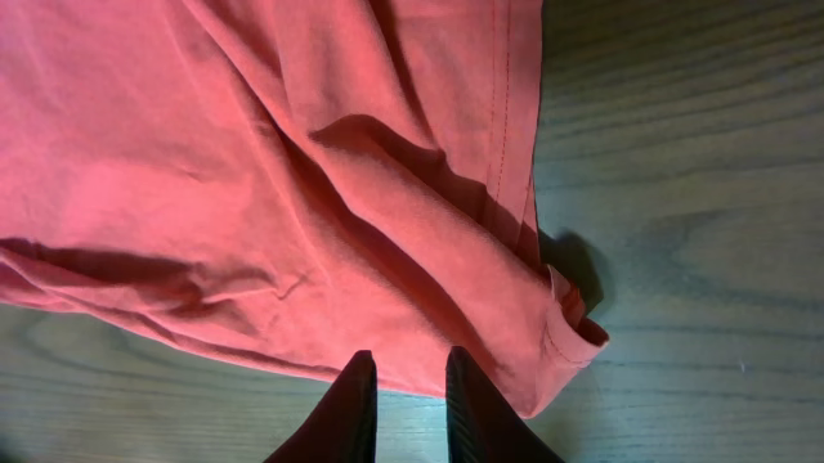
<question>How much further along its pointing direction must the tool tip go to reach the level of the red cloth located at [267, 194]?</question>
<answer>~12.7 cm</answer>
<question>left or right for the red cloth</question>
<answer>left</answer>
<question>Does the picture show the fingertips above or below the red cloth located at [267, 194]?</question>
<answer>below</answer>
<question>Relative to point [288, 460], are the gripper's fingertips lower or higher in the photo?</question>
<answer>higher</answer>
